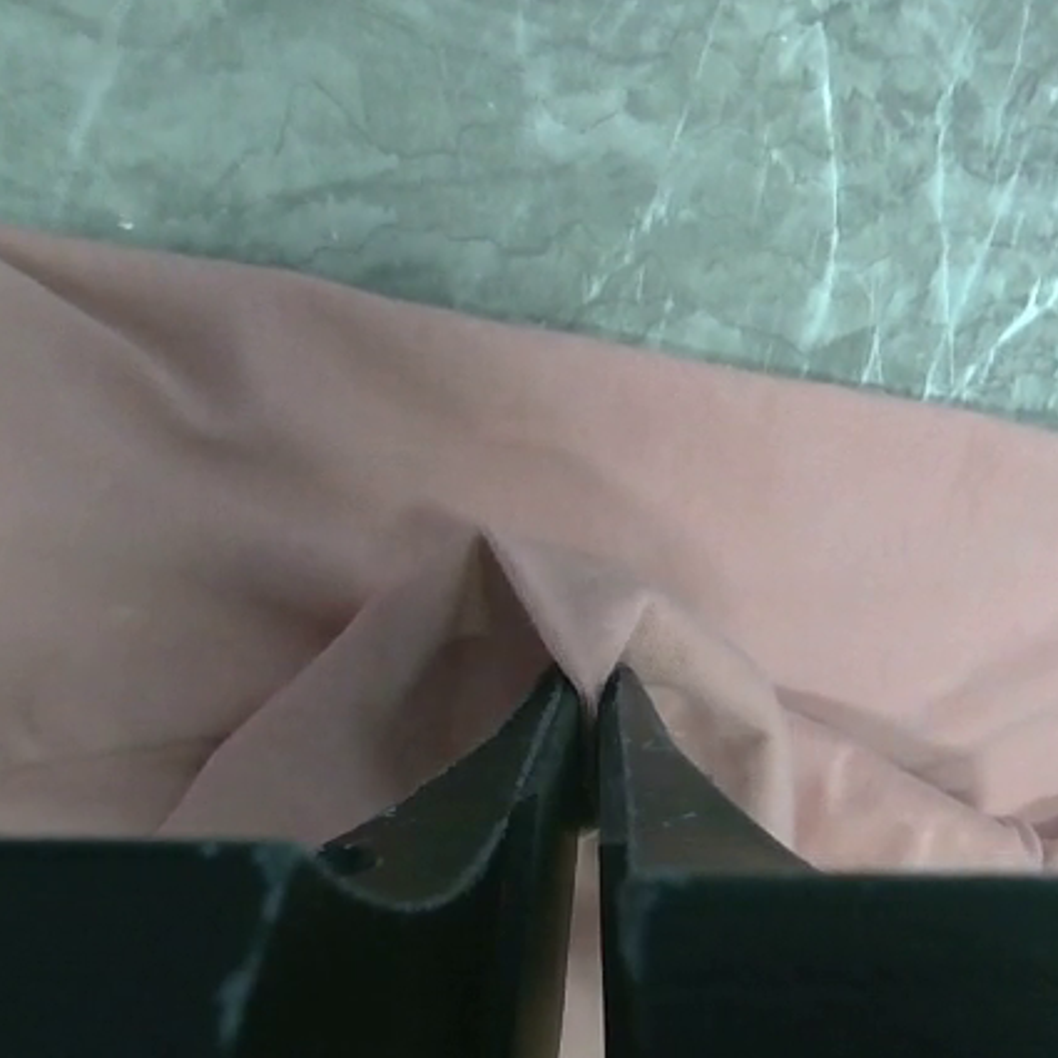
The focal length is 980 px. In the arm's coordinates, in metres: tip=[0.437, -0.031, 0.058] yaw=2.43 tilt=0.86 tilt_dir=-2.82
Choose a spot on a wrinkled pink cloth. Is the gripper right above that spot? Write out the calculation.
Wrinkled pink cloth: at (217, 543)
Going straight down, the gripper lands at: (543, 658)
Offset right in the picture ≈ -0.047 m
Offset up in the picture ≈ 0.020 m
Picture right, in the arm's axes = (cos(yaw), sin(yaw)) = (cos(2.43), sin(2.43)) = (-0.757, 0.653)
Picture up, in the arm's axes = (-sin(yaw), cos(yaw)) = (-0.653, -0.757)
Move = offset right * picture right + offset up * picture up = -0.047 * (-0.757, 0.653) + 0.020 * (-0.653, -0.757) = (0.023, -0.046) m
New position = tip + move = (0.437, -0.031) + (0.023, -0.046) = (0.460, -0.077) m
Distance to move = sqrt(0.023^2 + (-0.046)^2) = 0.051 m
Lined up (within 0.02 m)? 0.051 >= 0.02, so no
